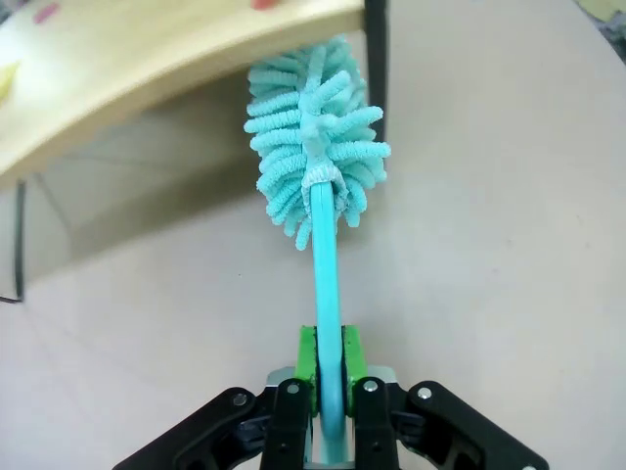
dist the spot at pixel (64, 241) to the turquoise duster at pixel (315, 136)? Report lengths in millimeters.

311 millimeters

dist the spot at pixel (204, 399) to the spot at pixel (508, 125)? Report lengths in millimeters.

344 millimeters

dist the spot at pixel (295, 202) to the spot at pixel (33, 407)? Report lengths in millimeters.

372 millimeters

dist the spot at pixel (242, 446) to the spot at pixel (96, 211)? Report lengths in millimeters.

301 millimeters

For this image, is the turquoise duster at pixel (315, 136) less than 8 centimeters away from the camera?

no

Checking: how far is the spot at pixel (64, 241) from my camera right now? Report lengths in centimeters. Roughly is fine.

30 centimeters

